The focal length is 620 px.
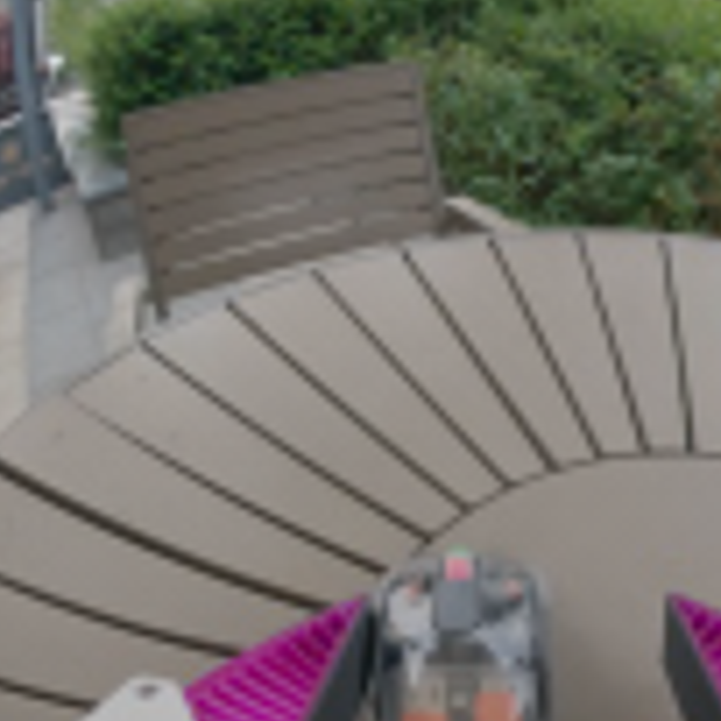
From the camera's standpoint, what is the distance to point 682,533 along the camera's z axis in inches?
8.95

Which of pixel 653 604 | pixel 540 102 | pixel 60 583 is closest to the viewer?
pixel 653 604

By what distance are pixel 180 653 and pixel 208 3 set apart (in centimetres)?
334.0

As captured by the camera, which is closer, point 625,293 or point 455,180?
point 625,293

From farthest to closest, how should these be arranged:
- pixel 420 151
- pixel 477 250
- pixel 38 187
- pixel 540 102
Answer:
pixel 38 187, pixel 540 102, pixel 420 151, pixel 477 250

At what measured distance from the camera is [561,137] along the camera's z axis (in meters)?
2.145

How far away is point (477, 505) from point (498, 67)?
2347 millimetres

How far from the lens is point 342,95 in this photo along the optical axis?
92.3 cm

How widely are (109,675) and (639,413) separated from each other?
0.285m

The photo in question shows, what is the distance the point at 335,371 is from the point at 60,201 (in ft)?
15.230

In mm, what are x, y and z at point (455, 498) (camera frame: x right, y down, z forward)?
(42, 62, 273)

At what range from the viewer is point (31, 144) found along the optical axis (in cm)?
385.6

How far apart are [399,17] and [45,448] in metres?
3.546

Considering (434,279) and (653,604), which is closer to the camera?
(653,604)

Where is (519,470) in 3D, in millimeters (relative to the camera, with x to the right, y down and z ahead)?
(73, 51, 278)

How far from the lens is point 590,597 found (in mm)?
213

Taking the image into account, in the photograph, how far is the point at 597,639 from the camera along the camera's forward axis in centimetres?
19.7

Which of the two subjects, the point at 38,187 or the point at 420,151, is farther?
the point at 38,187

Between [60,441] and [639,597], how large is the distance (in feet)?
1.076

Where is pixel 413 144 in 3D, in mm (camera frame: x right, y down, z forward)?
(73, -347, 958)

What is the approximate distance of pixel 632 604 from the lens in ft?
0.675

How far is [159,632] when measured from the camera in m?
0.230

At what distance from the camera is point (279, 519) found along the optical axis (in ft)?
0.907
